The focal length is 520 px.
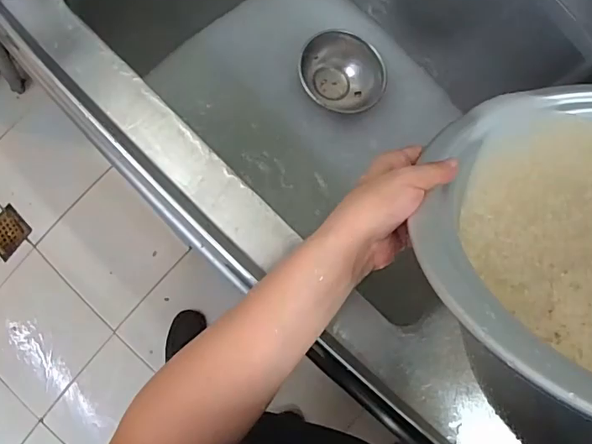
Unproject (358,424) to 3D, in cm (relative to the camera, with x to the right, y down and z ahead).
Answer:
(15.3, 51.3, 123.4)

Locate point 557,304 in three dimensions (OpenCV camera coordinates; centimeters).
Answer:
(21.1, 6.4, 37.8)

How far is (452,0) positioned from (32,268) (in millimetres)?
1082

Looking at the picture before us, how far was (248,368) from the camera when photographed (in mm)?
305

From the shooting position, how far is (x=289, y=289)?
0.318 m

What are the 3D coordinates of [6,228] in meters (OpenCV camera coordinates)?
(-0.728, -0.005, 1.150)

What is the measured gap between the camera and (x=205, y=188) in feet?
1.477

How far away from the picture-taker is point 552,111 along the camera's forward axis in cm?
45.1

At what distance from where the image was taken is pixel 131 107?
44.9 centimetres

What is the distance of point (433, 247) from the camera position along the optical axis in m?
0.309

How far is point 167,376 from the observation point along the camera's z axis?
0.997 ft

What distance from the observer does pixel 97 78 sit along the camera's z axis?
0.451 meters

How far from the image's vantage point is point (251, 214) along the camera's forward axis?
0.456 meters
